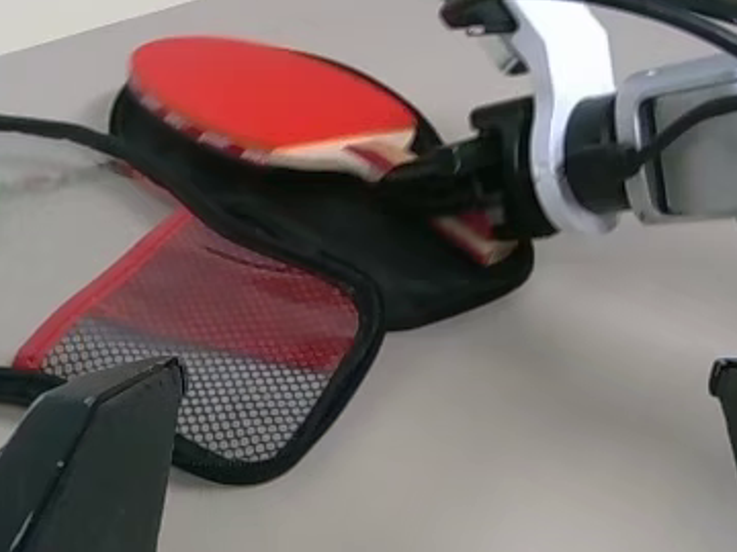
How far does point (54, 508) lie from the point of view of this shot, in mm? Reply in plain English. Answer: That's 64mm.
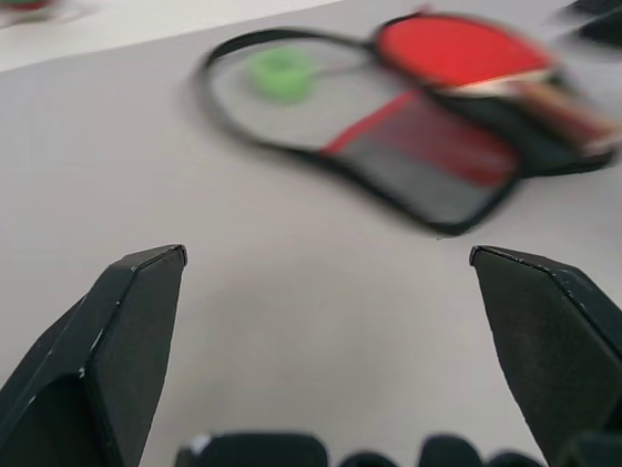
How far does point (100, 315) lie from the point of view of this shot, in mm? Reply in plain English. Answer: That's 65mm.
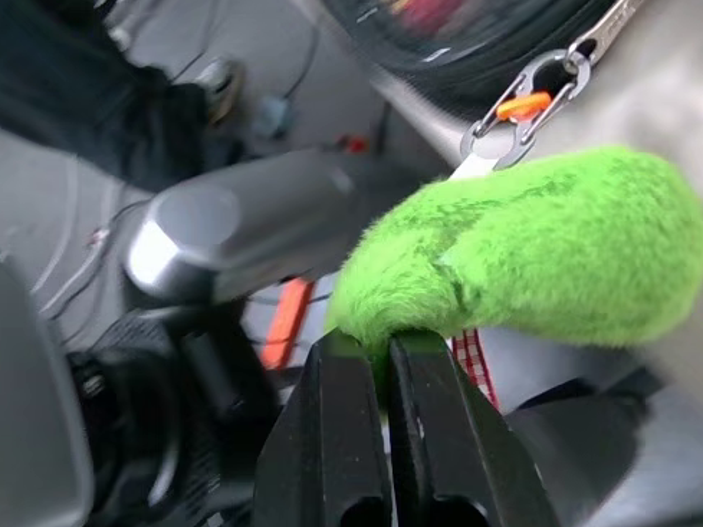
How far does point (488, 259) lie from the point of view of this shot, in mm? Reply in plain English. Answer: That's 83mm.
